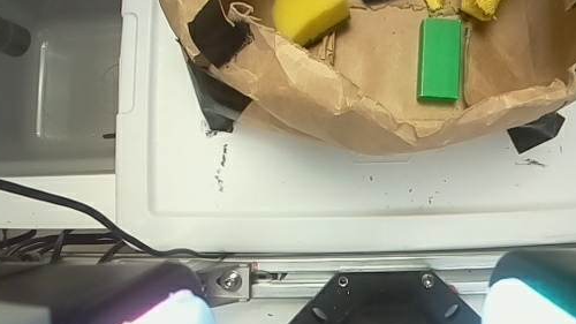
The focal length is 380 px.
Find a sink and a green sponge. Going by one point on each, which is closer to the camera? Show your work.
Sink: at (47, 78), depth ≈ 31.2 cm
Green sponge: at (442, 61), depth ≈ 28.3 cm
Depths: 28.3 < 31.2
Closer to the camera: green sponge
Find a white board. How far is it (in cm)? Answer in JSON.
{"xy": [388, 191], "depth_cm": 28.7}
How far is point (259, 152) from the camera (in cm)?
29.4
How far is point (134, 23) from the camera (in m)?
0.306
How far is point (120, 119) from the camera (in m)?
0.299
